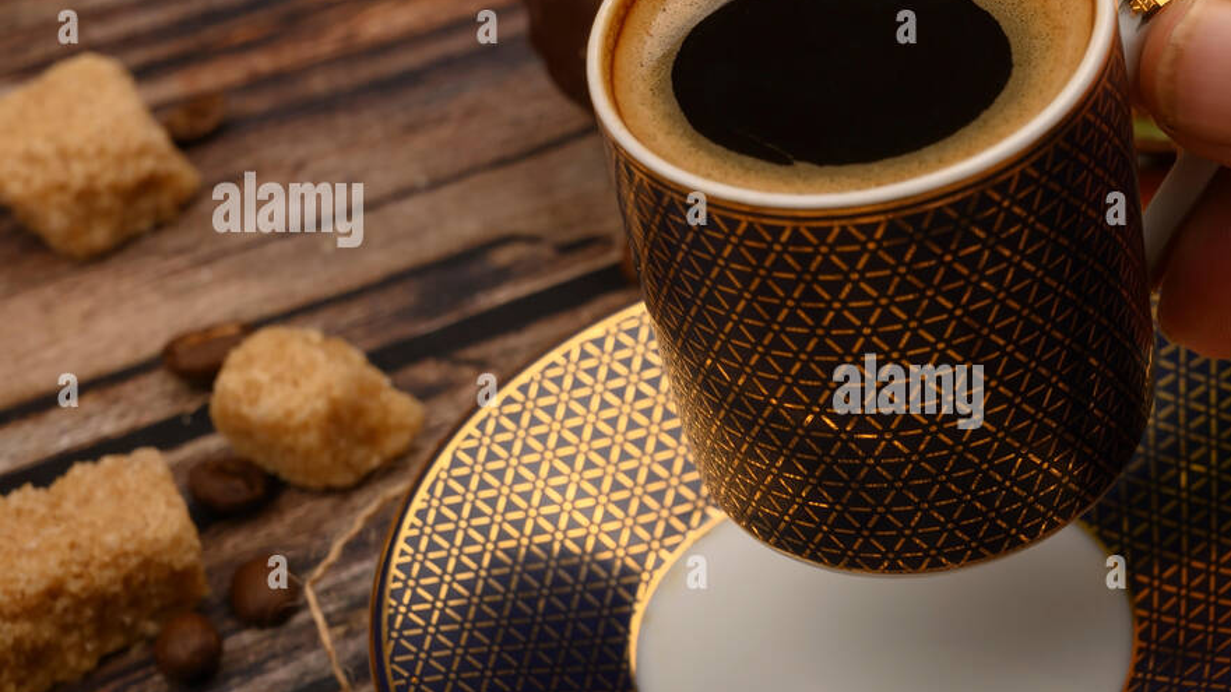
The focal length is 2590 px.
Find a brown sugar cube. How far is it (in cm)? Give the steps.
Pixel: (310, 408)
Edges: (215, 378), (411, 439)
Apparent size = √((411 − 215)² + (439 − 378)²) = 205 px
Real size ≈ 2.7 cm
Distance = focal length × real size / apparent size = 2590 × 2.7 / 205 = 34.1 cm
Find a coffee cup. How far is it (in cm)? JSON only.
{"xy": [892, 203], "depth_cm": 25.0}
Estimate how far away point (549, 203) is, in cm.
38.4
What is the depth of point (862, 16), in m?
0.28
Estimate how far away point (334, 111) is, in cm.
40.0
